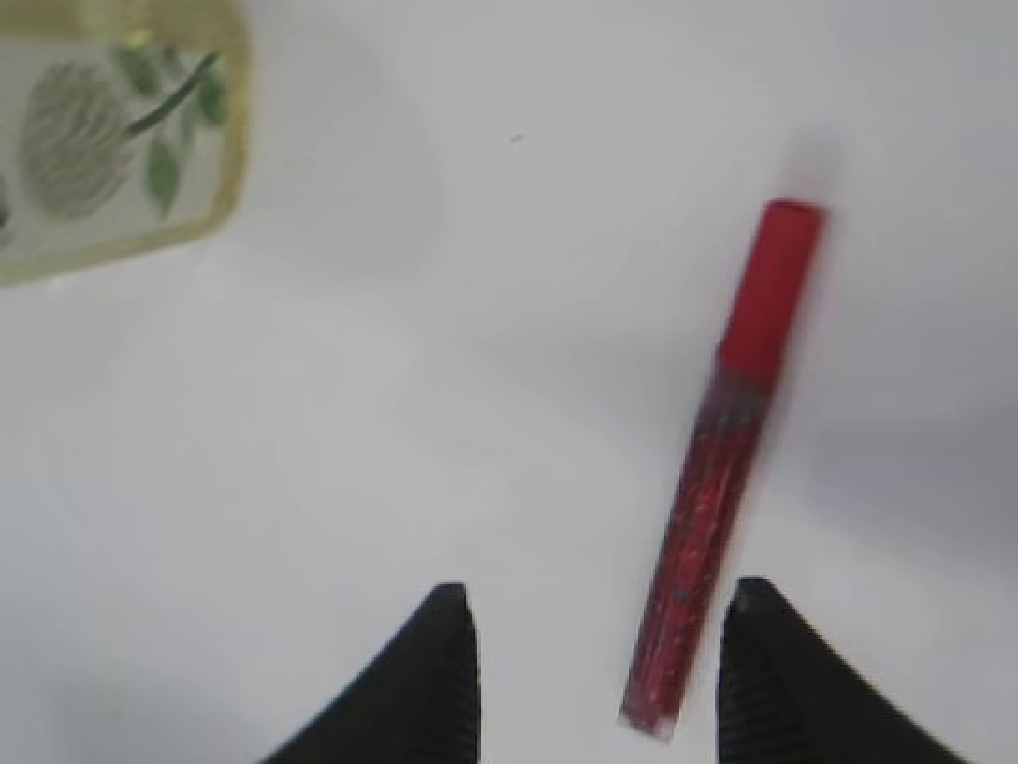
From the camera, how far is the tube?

~19.0 centimeters

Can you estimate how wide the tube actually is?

~1.4 centimeters

